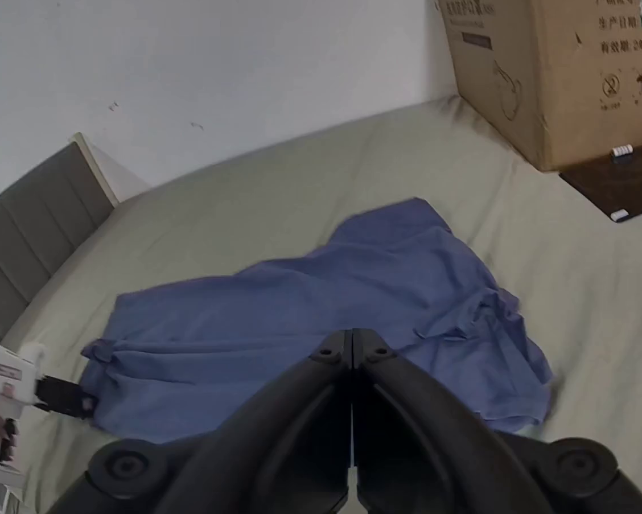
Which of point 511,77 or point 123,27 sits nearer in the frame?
point 511,77

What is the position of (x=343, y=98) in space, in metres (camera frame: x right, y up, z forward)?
(0.070, 0.524, 0.982)

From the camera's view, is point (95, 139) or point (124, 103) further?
point (95, 139)

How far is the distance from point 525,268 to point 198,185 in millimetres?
993

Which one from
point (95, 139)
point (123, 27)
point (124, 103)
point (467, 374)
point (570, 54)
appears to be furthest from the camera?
point (95, 139)

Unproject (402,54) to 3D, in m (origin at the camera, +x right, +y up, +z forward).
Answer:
(0.254, 0.640, 0.864)

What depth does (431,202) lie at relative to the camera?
0.509m

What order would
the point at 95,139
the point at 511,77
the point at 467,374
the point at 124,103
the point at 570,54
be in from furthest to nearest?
1. the point at 95,139
2. the point at 124,103
3. the point at 511,77
4. the point at 570,54
5. the point at 467,374

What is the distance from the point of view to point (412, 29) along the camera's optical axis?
806mm

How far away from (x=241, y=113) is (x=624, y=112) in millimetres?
1109

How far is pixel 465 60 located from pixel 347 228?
24.96 inches

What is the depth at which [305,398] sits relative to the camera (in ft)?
0.256

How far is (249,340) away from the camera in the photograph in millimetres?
418

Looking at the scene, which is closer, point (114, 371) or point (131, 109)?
point (114, 371)

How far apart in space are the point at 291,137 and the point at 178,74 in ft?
1.597

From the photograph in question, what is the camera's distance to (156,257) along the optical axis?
70.6cm

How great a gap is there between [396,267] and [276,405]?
0.360 meters

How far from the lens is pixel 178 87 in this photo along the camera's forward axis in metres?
0.995

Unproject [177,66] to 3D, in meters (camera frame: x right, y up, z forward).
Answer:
(-0.532, 0.650, 0.944)

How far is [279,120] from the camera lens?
41.39 inches

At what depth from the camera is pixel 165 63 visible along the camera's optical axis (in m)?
0.936

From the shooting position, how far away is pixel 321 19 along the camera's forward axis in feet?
2.672

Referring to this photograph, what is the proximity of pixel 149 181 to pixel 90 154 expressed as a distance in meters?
0.340
